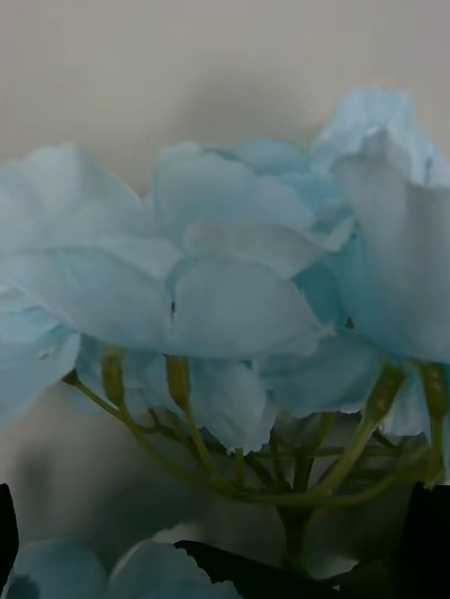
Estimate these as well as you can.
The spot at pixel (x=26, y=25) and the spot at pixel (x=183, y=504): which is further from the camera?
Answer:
spot at pixel (x=183, y=504)
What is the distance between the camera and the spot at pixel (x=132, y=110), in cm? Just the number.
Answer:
10.8
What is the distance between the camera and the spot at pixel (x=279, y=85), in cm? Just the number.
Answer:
11.6
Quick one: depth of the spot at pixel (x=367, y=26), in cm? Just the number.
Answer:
11.8
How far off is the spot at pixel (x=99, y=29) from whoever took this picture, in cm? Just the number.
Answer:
10.1
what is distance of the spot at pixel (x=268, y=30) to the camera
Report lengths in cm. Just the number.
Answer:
11.1
